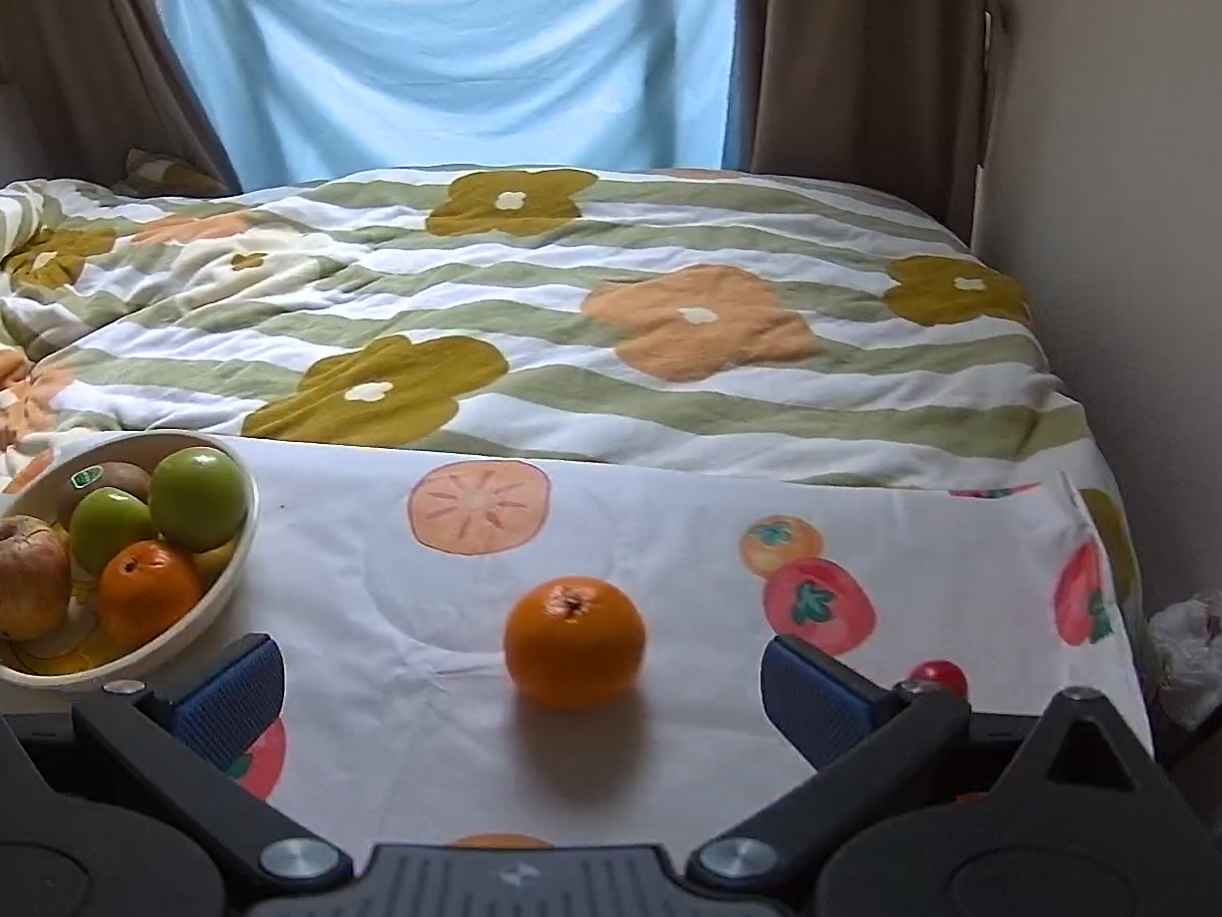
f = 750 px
the orange at column 575, row 637 est. width (cm) = 5.7
the white bowl at column 40, row 487–the orange at column 575, row 637 distance (cm) = 35.4
measured distance the flowered bedspread at column 682, row 319 to the fruit-print cloth at column 386, row 574 (cm) = 61.5
the white bowl at column 40, row 487 distance to camera (cm) = 41.3
